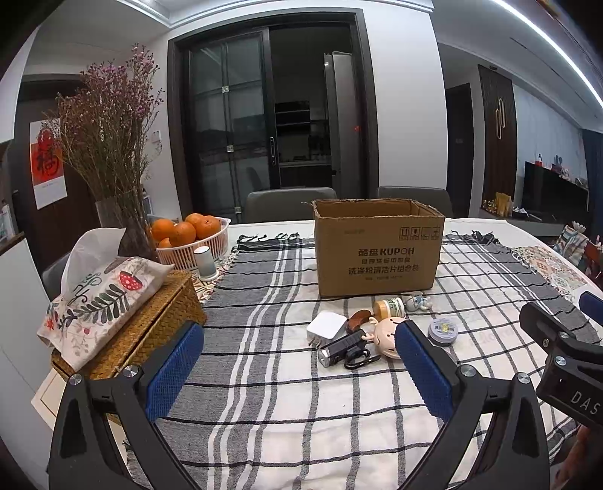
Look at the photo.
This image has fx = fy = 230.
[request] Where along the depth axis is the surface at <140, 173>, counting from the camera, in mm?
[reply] around 387mm
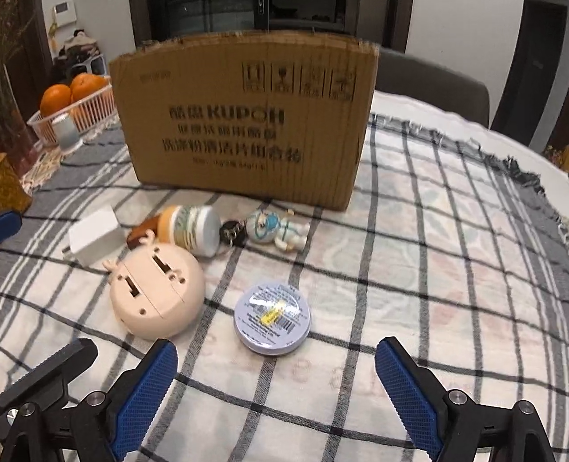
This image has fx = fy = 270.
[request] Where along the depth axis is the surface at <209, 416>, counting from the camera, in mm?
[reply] around 134mm
